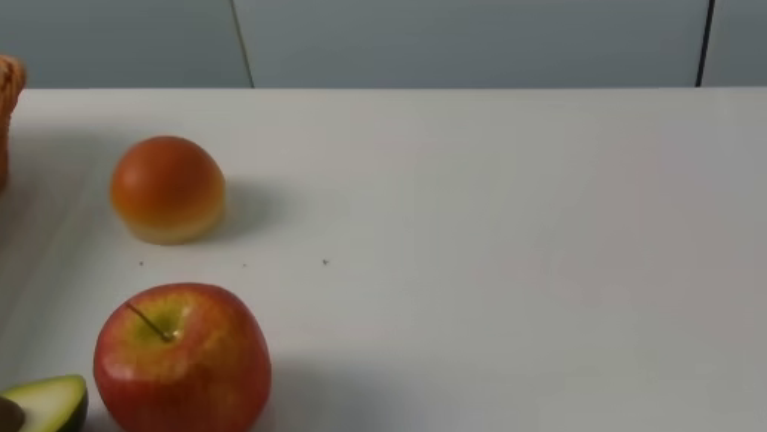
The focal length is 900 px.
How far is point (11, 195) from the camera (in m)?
0.58
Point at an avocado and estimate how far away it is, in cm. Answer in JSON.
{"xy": [39, 414], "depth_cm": 42.4}
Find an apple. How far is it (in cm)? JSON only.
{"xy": [180, 358], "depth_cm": 40.2}
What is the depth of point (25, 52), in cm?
80.4
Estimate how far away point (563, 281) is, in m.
0.51
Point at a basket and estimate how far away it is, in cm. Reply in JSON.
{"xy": [9, 69], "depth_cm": 55.1}
